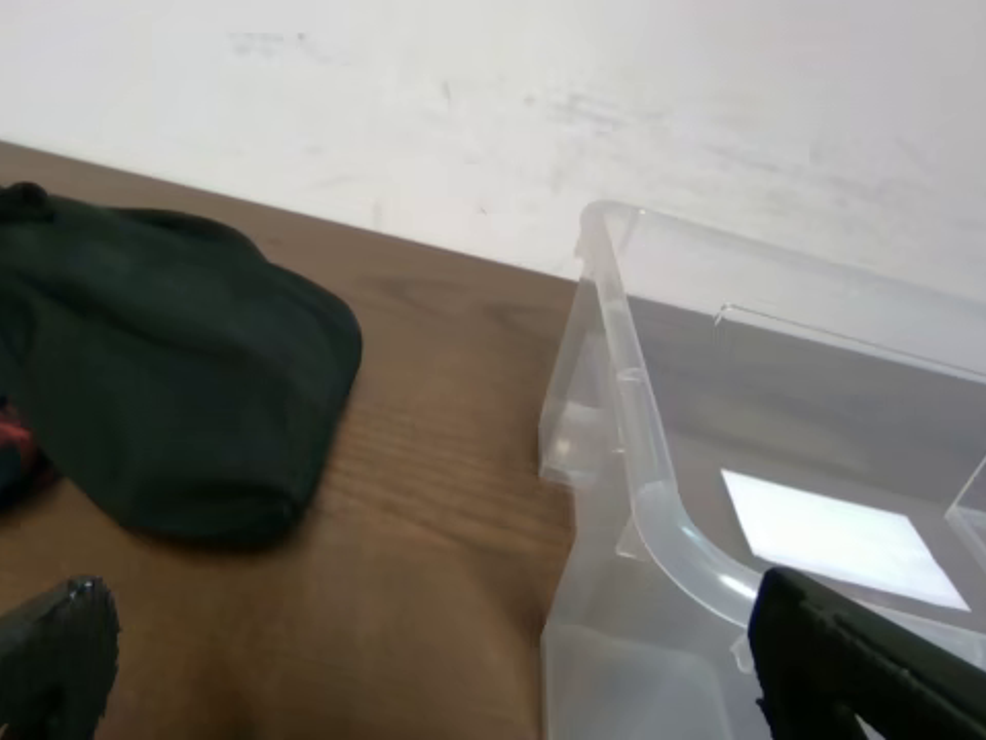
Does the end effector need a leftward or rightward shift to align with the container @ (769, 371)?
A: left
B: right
B: right

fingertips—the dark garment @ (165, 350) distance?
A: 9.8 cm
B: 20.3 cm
B: 20.3 cm

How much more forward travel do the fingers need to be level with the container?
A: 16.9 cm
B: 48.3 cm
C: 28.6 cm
C: 28.6 cm

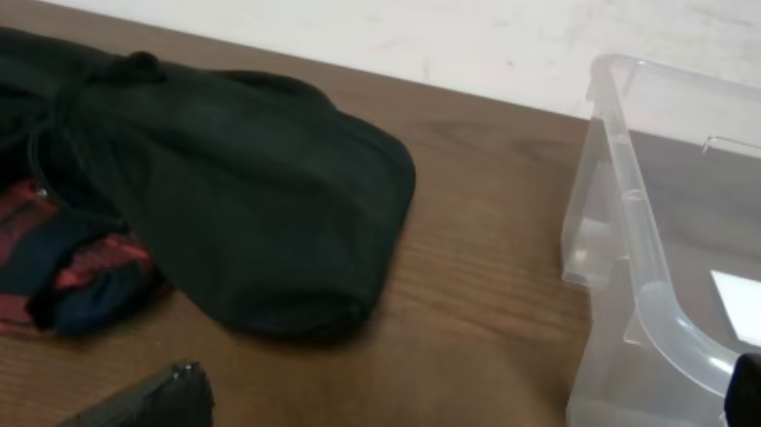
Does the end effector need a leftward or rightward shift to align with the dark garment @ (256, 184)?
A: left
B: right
A: left

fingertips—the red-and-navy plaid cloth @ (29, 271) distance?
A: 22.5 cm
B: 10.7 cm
A: 22.5 cm

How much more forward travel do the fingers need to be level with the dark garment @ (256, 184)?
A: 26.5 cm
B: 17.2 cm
B: 17.2 cm

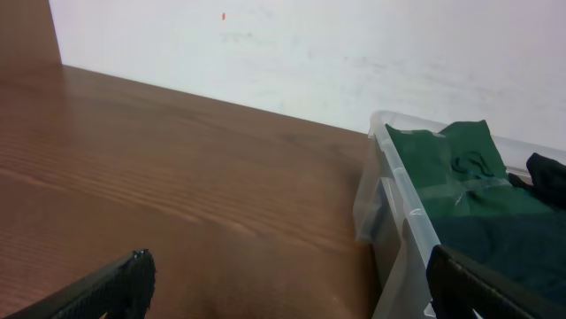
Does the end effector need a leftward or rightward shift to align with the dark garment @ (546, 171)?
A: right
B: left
A: right

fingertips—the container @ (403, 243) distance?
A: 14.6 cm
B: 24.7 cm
A: 14.6 cm

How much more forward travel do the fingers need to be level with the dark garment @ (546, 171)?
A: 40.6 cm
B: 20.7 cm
B: 20.7 cm

